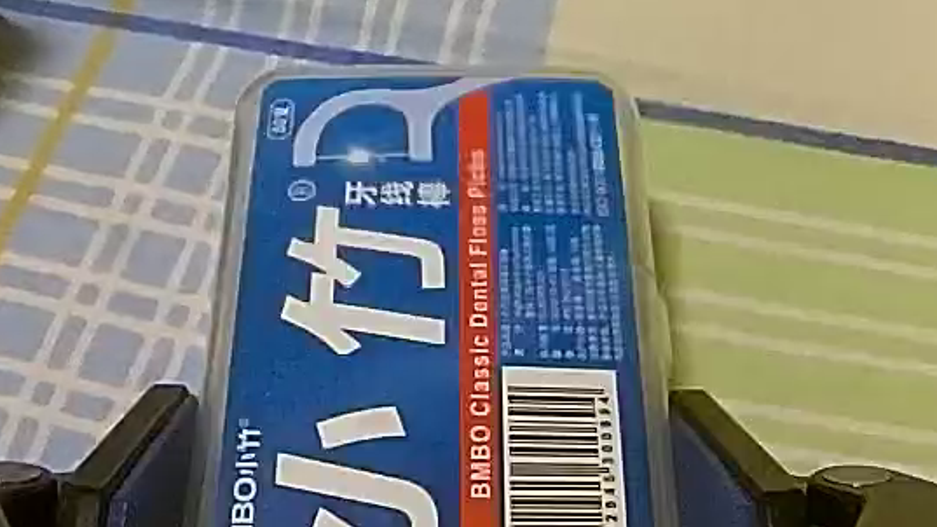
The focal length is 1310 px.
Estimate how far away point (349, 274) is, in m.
0.14
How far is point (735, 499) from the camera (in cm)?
10.4
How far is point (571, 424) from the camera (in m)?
0.13
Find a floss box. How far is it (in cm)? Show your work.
Location: (431, 381)
Edges: (204, 387), (668, 402)
Apparent span = sqrt((668 - 204)^2 + (402 - 387)^2) = 464 px
Actual span: about 4.7 cm
Depth = focal length * actual span / apparent span = 1310 * 4.7 / 464 = 13.3 cm
